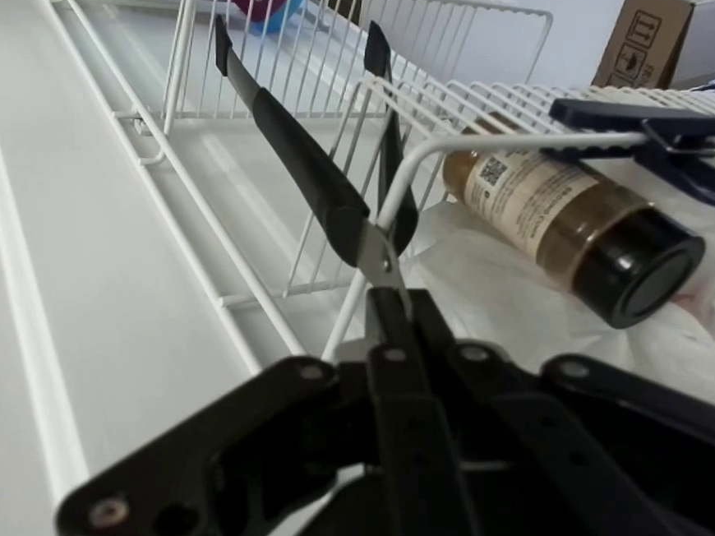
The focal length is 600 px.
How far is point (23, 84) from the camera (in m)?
0.42
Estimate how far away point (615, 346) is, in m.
0.24
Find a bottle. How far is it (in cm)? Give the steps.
Location: (602, 242)
Endpoints: (533, 258), (601, 175)
Size in pixels = √((601 - 533)² + (258 - 175)²) = 107 px
Physical size ≈ 4.1 cm
Depth = focal length · physical size / size in pixels = 600 · 4.1 / 107 = 23.0 cm
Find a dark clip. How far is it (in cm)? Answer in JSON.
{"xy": [679, 128], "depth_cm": 22.3}
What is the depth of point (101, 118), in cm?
40.5
